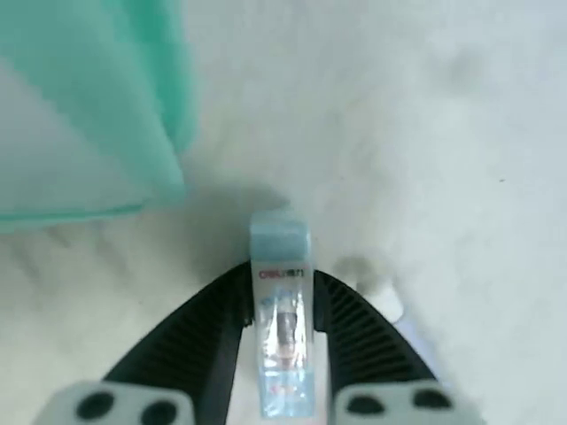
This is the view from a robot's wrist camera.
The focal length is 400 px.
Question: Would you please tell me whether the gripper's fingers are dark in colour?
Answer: Yes, they're black.

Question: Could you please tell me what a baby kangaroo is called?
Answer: A baby kangaroo is called a joey.

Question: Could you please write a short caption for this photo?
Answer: Black gripper fingers around a small labelled item

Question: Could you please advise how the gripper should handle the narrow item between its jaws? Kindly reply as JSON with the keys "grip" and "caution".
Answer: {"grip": "Hold it by its long sides with light, even pressure", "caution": "Avoid squeezing hard, as it could bend, crack or slip"}

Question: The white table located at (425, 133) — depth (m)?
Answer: ~0.146 m

